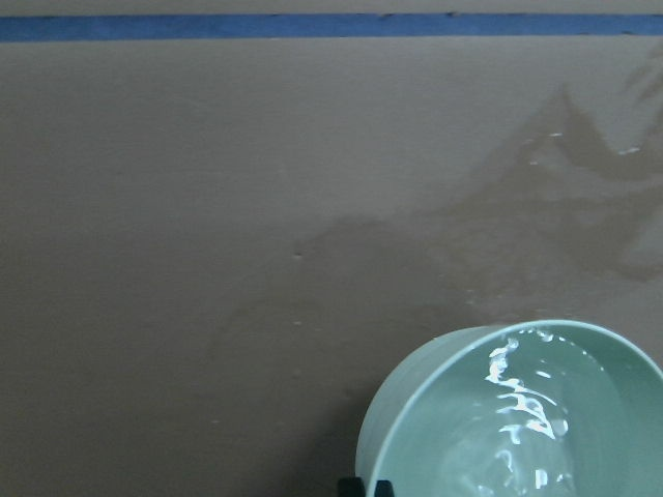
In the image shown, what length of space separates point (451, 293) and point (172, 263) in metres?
0.12

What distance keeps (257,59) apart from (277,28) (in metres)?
0.01

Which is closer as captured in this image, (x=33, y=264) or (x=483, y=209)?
(x=33, y=264)

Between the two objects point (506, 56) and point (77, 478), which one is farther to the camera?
point (506, 56)

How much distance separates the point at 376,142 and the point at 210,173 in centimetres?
7.1

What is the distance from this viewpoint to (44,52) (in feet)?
0.61

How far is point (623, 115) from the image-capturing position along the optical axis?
224 mm

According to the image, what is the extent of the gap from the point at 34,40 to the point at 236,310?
0.13 meters

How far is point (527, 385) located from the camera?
0.668 feet

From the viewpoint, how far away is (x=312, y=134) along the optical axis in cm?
20.3

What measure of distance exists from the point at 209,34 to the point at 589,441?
9.10 inches

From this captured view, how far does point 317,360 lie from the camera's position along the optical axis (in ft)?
0.68

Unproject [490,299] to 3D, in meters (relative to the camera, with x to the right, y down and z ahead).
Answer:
(0.072, 0.022, 0.218)

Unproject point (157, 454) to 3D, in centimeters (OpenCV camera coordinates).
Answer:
(-7.2, 8.4, 19.8)

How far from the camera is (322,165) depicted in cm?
20.4

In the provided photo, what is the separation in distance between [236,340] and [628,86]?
213 millimetres

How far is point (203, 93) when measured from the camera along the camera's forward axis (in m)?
0.20

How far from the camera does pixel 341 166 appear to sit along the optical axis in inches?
8.08

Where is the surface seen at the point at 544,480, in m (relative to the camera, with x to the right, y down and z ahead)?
(0.091, 0.099, 0.206)

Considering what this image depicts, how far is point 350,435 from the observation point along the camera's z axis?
0.686 feet
